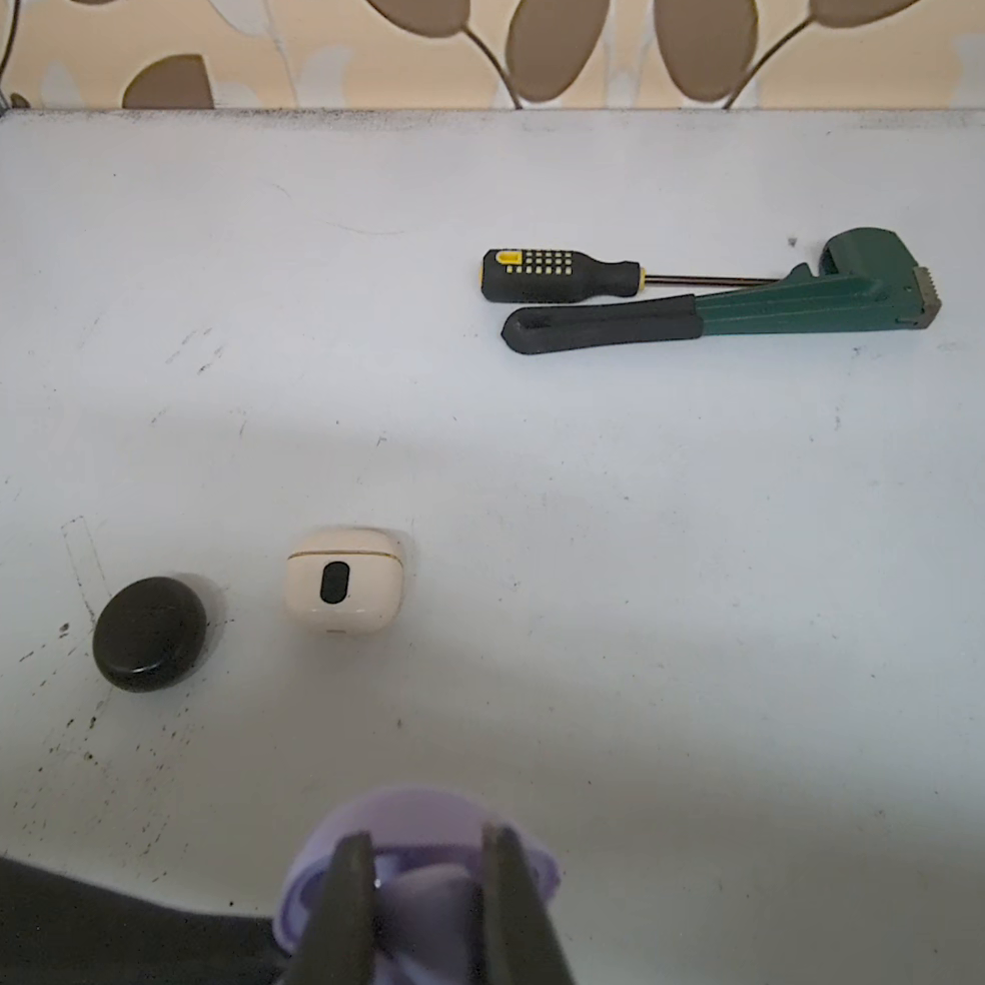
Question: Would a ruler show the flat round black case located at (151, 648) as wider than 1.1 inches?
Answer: Yes.

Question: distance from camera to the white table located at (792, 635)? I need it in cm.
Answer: 28.4 centimeters.

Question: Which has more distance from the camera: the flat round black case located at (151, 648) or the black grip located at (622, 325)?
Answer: The black grip.

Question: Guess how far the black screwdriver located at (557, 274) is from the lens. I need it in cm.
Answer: 38.3 centimeters.

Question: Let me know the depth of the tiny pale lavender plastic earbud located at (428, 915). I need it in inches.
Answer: 3.4 inches.

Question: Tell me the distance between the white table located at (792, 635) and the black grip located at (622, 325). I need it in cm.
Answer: 17.3 centimeters.

